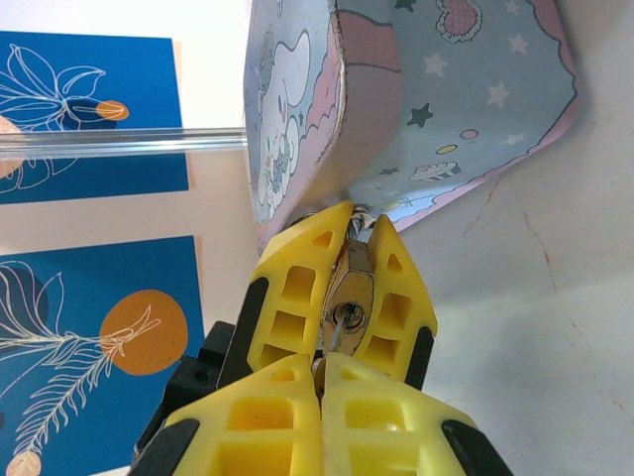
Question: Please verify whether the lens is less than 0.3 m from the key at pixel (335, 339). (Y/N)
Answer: Y

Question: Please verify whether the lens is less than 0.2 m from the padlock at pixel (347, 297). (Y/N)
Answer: Y

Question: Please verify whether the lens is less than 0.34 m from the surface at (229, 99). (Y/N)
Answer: N

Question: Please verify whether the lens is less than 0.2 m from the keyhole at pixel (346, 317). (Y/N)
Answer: Y

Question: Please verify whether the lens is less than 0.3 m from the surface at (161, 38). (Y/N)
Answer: N

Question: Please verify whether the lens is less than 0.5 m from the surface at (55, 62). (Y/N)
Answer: N

